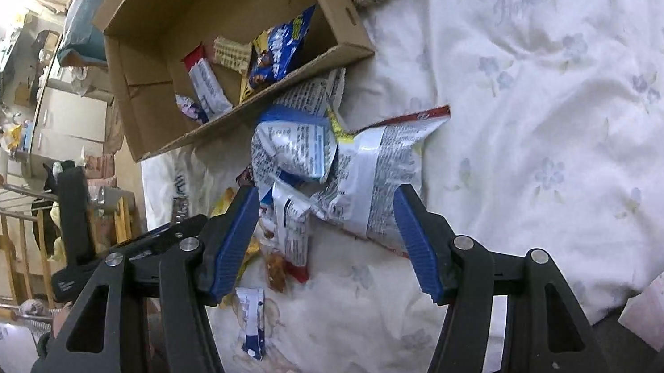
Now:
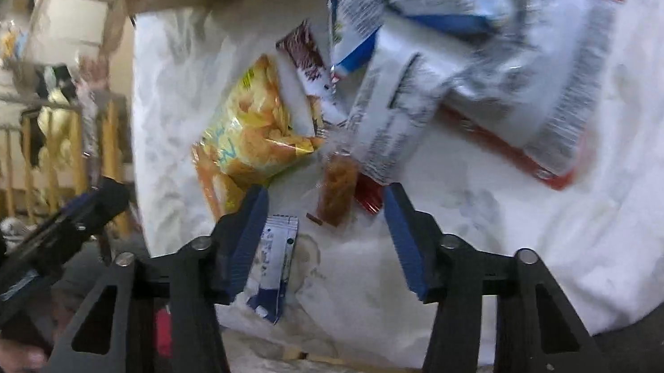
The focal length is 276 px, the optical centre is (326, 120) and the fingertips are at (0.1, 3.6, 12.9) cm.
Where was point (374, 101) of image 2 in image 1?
[278, 223]
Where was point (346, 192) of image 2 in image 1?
[278, 272]
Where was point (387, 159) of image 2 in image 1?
[294, 253]
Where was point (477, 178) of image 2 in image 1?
[357, 257]
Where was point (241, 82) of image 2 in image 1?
[218, 207]
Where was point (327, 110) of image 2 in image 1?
[268, 223]
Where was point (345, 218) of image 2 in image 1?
[285, 288]
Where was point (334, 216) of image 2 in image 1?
[278, 287]
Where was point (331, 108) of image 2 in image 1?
[269, 222]
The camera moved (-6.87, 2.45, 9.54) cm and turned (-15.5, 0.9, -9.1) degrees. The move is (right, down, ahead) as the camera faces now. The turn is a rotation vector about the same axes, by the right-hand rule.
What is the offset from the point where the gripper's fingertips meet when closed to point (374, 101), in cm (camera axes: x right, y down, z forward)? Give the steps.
Match in image 1: (278, 223)
Lens distortion: small
Corrected for the turn = (278, 223) rotated by (15.5, -0.9, 9.1) degrees = (267, 136)
Parallax in x = 267 − 374 = -107 px
Pixels from centre = 267 − 326 = -59 px
Depth = (focal length × move right − pixels from centre × move ahead) / parallax = (276 × (-6.87) − (-59) × 9.54) / (-107) = (-1896.12 − (-562.86)) / (-107) = -1333.26 / (-107) = 12.5 cm
Right of the camera = (x − centre x) × depth / focal length = (374 − 326) × 12.5 / 276 = 2.2 cm
Down from the camera = (y − centre y) × depth / focal length = (101 − 120) × 12.5 / 276 = -0.9 cm
From the fingertips = (right, down, depth) − fingertips = (2.2, -0.9, 12.5) − (0.1, 3.6, 12.9) = (2.1, -4.5, -0.4) cm
Between the fingers? no
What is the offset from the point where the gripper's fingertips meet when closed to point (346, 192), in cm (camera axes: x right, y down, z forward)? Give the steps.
Match in image 1: (278, 272)
Lens distortion: too large to triangulate
Depth ≈ 13.9 cm
Right of the camera ≈ 1.0 cm
Down from the camera ≈ 3.8 cm
From the fingertips = (right, down, depth) − fingertips = (1.0, 3.8, 13.9) − (0.1, 3.6, 12.9) = (0.9, 0.2, 1.0) cm
Between the fingers? maybe
